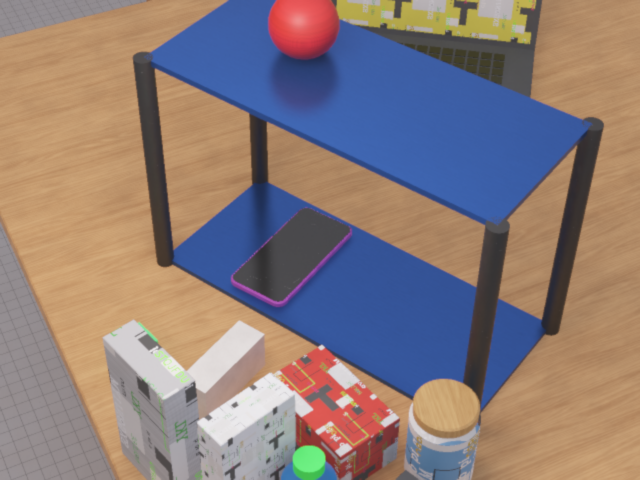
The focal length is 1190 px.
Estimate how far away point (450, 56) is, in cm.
174.7
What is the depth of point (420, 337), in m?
1.353
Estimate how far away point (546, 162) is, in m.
1.125
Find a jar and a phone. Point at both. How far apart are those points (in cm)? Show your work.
Jar: pixel (443, 431), depth ~ 113.1 cm
Phone: pixel (291, 257), depth ~ 143.3 cm
Offset in the image plane ~ 22.1 cm
Depth offset = 143.3 - 113.1 = 30.2 cm
Total distance = sqrt(offset in the image plane**2 + depth offset**2) = sqrt(22.1**2 + 30.2**2) = 37.4 cm
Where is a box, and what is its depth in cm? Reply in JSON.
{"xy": [153, 406], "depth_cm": 109.3}
